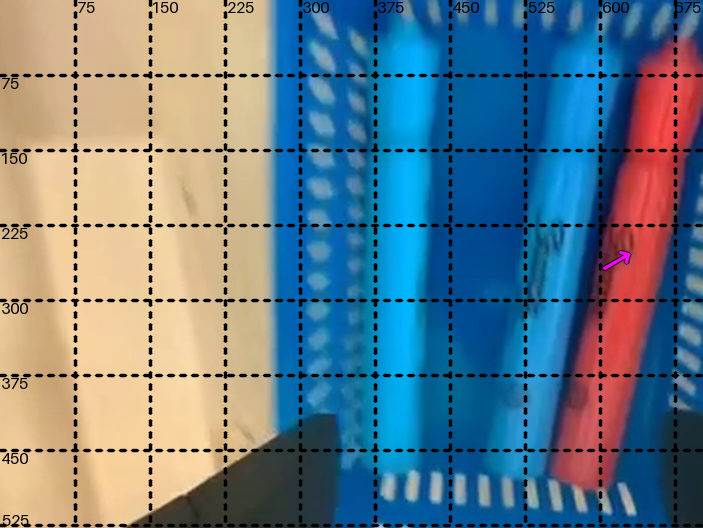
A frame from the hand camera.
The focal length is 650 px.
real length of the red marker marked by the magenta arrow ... 0.12 meters.
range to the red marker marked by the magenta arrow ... 0.17 meters.
